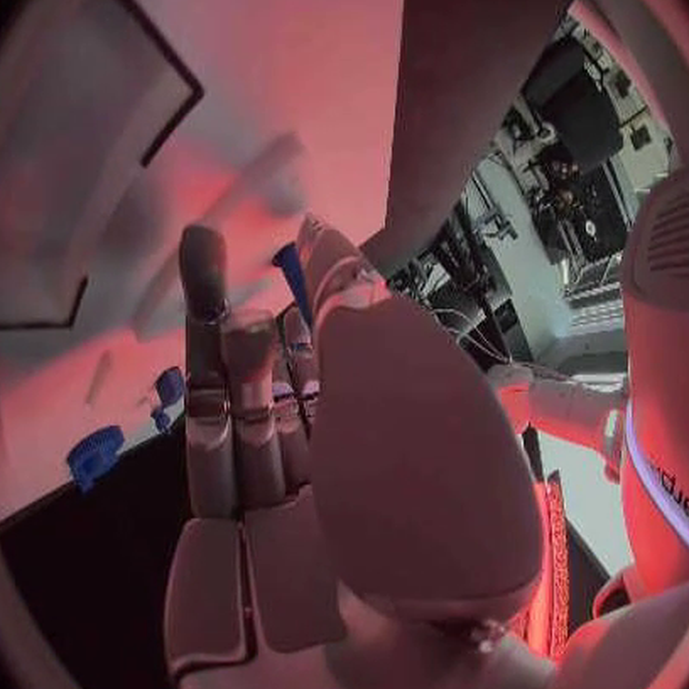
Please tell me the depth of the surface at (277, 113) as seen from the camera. 6.3 centimetres.
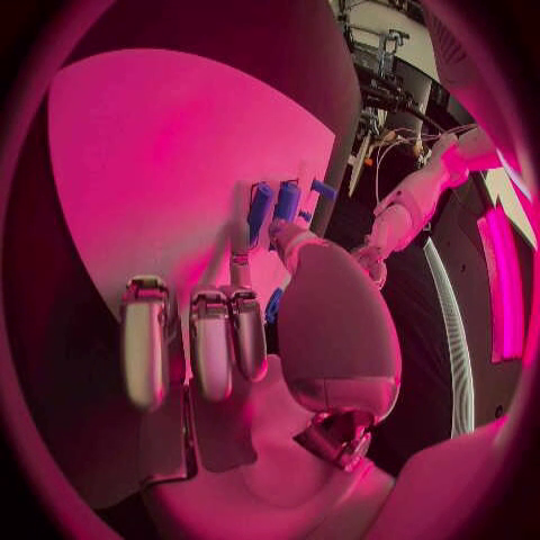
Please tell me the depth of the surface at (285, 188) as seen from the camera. 13.9 centimetres.
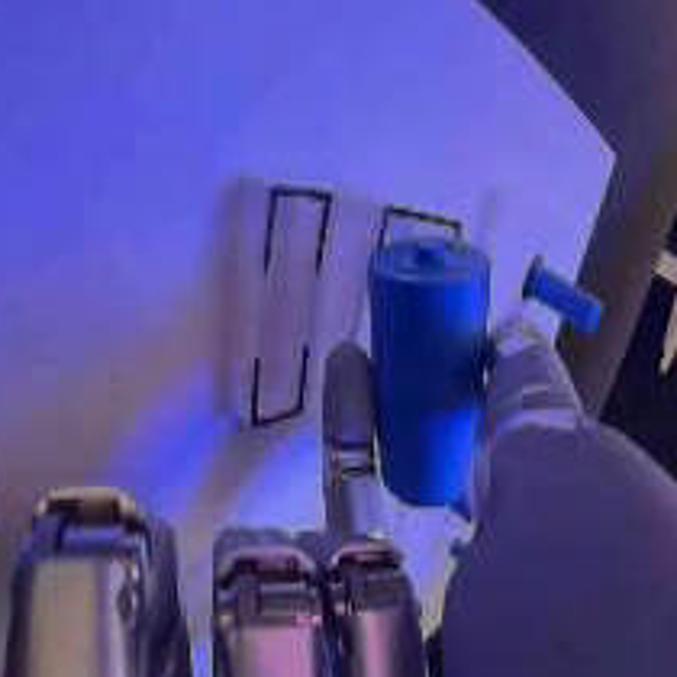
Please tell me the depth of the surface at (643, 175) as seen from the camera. 34.5 centimetres.
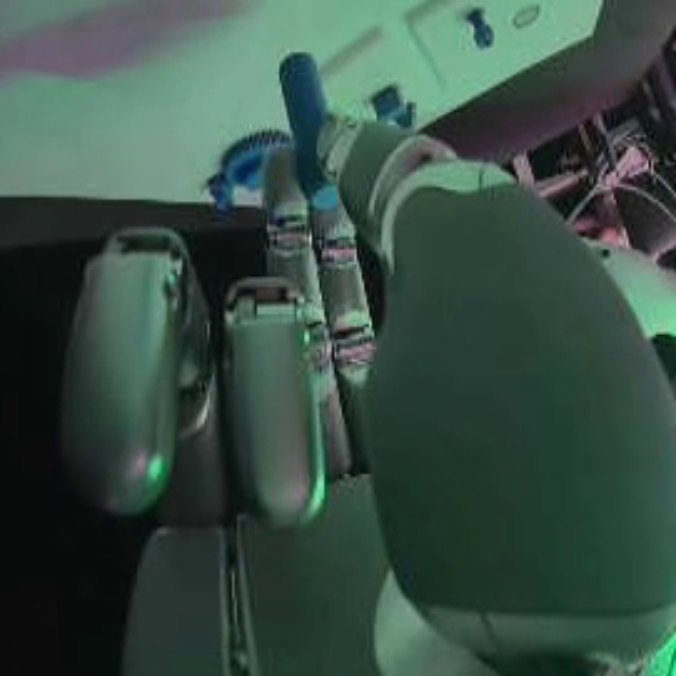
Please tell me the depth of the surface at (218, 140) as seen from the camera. 22.4 centimetres.
